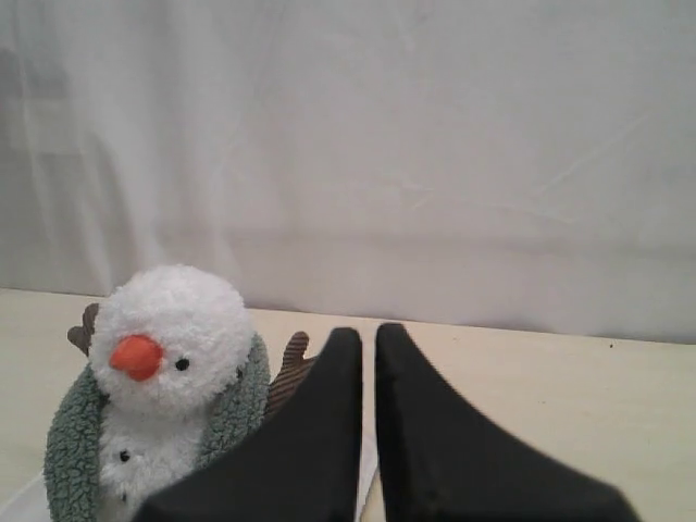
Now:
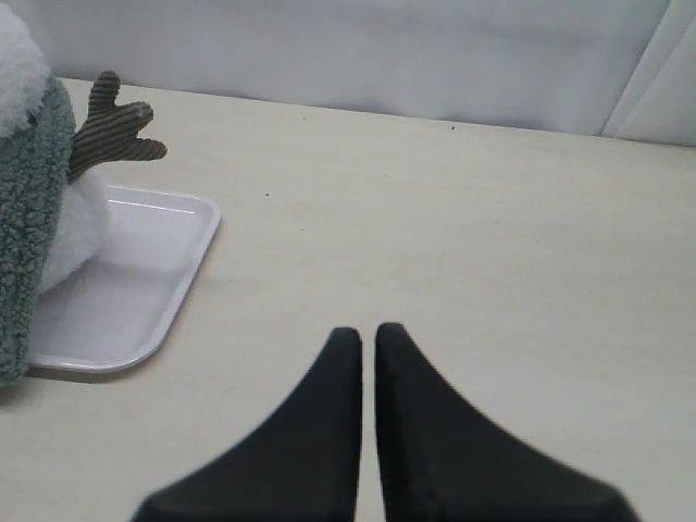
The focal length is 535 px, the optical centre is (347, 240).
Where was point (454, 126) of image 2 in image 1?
[612, 344]
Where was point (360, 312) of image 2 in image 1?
out of view
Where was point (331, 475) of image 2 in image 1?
on the gripper
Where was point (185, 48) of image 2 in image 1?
[347, 279]
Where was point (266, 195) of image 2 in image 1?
hidden
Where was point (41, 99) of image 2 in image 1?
[247, 356]
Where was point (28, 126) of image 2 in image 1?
[236, 381]
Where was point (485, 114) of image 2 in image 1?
[648, 331]
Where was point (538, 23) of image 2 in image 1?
[692, 243]
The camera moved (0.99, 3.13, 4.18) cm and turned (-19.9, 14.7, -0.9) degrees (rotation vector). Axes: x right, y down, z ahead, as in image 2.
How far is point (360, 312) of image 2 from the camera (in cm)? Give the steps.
Match in image 1: out of view, so can't triangulate
Depth by eye ≈ 39.1 cm
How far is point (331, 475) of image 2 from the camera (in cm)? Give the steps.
Match in image 1: it moves with the camera, so can't triangulate
Depth by eye ≈ 6.1 cm
